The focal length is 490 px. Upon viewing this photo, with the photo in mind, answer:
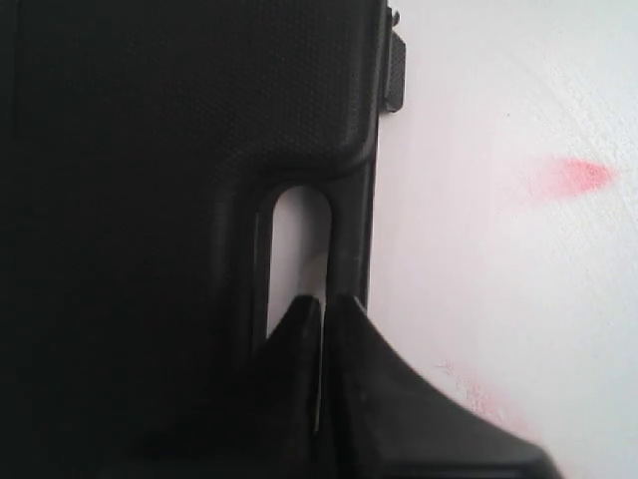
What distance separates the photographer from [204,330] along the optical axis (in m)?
0.155

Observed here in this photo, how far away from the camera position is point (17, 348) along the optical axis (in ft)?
0.531

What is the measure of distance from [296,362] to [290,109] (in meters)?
0.087

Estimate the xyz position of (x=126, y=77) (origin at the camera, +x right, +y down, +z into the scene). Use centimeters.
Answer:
(-6.0, -4.4, 15.5)

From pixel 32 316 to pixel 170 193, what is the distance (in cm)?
6.1

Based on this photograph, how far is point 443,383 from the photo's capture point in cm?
20.3

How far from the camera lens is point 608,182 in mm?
193

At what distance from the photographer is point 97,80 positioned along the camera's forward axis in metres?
0.156

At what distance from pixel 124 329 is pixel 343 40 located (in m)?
0.113

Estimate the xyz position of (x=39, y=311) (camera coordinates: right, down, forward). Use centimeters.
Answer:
(-9.0, 3.0, 16.1)

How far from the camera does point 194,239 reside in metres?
0.155

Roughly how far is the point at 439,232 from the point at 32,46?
0.521 feet

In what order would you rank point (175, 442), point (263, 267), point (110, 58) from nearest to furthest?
point (175, 442) < point (110, 58) < point (263, 267)

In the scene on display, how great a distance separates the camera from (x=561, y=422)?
0.197 meters

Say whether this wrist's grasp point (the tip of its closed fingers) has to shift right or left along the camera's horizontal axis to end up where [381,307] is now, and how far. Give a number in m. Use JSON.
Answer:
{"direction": "right", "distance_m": 0.025}

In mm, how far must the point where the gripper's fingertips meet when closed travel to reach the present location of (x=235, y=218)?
58

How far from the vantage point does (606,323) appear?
0.637ft

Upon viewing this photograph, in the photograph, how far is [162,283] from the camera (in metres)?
0.156

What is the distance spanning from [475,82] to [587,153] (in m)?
0.052

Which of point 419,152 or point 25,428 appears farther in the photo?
point 419,152

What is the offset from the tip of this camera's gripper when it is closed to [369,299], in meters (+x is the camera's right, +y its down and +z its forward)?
(0.020, 0.000, 0.085)

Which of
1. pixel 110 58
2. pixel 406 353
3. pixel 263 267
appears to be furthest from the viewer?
pixel 406 353

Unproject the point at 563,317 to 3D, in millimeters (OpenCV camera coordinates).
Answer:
(97, 39, 196)

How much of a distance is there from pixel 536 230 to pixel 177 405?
148mm

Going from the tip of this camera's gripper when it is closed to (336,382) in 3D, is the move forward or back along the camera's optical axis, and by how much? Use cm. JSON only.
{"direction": "back", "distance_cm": 2.7}

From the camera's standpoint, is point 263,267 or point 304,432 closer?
point 304,432

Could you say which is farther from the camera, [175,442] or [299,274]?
[299,274]
